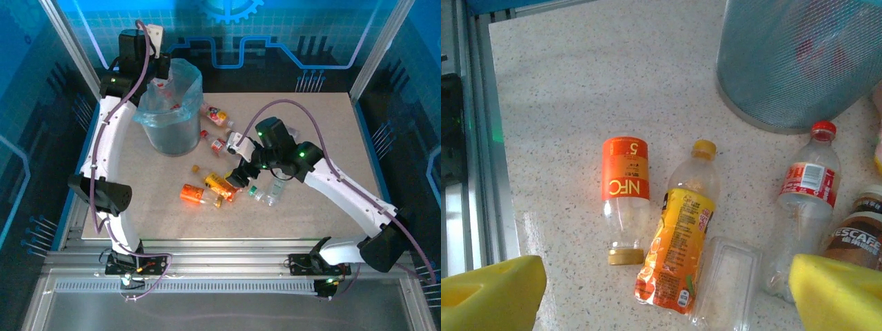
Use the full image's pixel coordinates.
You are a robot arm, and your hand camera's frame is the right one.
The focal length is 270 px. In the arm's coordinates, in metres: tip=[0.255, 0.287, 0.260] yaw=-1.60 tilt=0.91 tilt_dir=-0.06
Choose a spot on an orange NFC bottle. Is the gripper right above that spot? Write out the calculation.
Orange NFC bottle: at (625, 196)
Going straight down, the gripper lands at: (659, 287)
Error right in the image ≈ -0.038 m
Error up in the image ≈ 0.093 m
Image right, in the arm's axes = (cos(yaw), sin(yaw)) = (cos(-1.60), sin(-1.60)) = (-0.029, -1.000)
Image up, in the arm's axes = (-sin(yaw), cos(yaw)) = (1.000, -0.029)
Move = error right × image right + error up × image up = -0.038 × (-0.029, -1.000) + 0.093 × (1.000, -0.029) = (0.094, 0.035) m
Goal = tip + move = (0.255, 0.287) + (0.094, 0.035) = (0.349, 0.322) m
Length of the move = √(0.094² + 0.035²) = 0.100 m
Lined up (within 0.02 m)? 0.100 ≥ 0.02, so no
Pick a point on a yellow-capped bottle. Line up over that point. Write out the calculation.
Yellow-capped bottle: at (682, 238)
Going straight down, the gripper lands at: (659, 287)
Error right in the image ≈ 0.025 m
Error up in the image ≈ 0.047 m
Image right, in the arm's axes = (cos(yaw), sin(yaw)) = (cos(-1.60), sin(-1.60)) = (-0.029, -1.000)
Image up, in the arm's axes = (-sin(yaw), cos(yaw)) = (1.000, -0.029)
Move = error right × image right + error up × image up = 0.025 × (-0.029, -1.000) + 0.047 × (1.000, -0.029) = (0.046, -0.026) m
Goal = tip + move = (0.255, 0.287) + (0.046, -0.026) = (0.301, 0.261) m
Length of the move = √(0.046² + (-0.026)²) = 0.053 m
Already lined up (within 0.02 m)? 0.053 ≥ 0.02, so no
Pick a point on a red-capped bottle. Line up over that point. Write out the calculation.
Red-capped bottle: at (806, 196)
Going straight down, the gripper lands at: (659, 287)
Error right in the image ≈ 0.167 m
Error up in the image ≈ 0.092 m
Image right, in the arm's axes = (cos(yaw), sin(yaw)) = (cos(-1.60), sin(-1.60)) = (-0.029, -1.000)
Image up, in the arm's axes = (-sin(yaw), cos(yaw)) = (1.000, -0.029)
Move = error right × image right + error up × image up = 0.167 × (-0.029, -1.000) + 0.092 × (1.000, -0.029) = (0.087, -0.170) m
Goal = tip + move = (0.255, 0.287) + (0.087, -0.170) = (0.342, 0.117) m
Length of the move = √(0.087² + (-0.170)²) = 0.191 m
Already lined up (within 0.02 m)? 0.191 ≥ 0.02, so no
